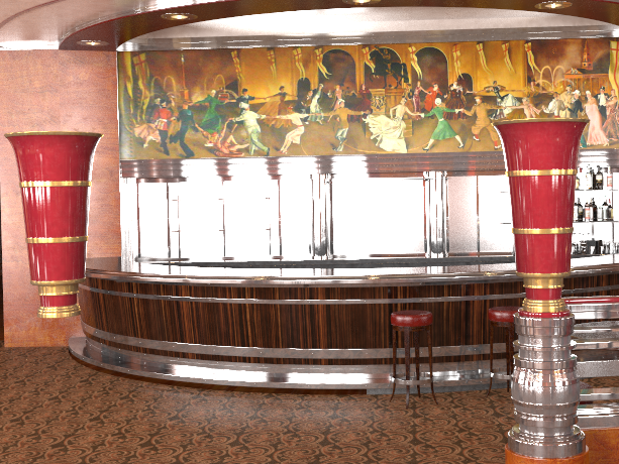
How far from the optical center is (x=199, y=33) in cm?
1087

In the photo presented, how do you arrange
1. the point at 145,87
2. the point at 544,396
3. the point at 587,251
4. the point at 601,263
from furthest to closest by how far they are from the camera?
1. the point at 145,87
2. the point at 587,251
3. the point at 601,263
4. the point at 544,396

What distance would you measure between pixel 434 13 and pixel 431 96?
101 cm

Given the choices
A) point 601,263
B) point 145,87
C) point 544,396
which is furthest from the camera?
point 145,87

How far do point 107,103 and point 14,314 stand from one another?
2.76 m

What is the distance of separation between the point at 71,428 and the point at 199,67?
5.26m

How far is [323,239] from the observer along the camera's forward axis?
10889mm

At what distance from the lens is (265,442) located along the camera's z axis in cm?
644

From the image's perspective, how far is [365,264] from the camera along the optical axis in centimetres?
1059

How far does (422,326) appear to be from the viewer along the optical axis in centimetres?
727

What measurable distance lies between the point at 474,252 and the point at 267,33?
3.65 meters

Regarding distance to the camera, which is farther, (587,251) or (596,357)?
(587,251)

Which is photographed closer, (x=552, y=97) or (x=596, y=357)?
(x=596, y=357)

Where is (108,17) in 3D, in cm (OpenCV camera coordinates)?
(-202, -216, 912)

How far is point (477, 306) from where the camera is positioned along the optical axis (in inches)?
311

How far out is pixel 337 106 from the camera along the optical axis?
10779 mm

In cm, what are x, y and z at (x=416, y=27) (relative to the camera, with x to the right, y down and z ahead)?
(128, -244, 1056)

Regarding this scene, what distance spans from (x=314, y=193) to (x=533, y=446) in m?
7.59

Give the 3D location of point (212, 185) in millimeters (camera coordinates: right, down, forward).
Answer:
(-1197, -585, 11210)

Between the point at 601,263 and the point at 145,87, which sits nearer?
the point at 601,263

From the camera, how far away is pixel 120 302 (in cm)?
914

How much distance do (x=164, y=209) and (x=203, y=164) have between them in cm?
81

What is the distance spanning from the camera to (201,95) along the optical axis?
1097 cm
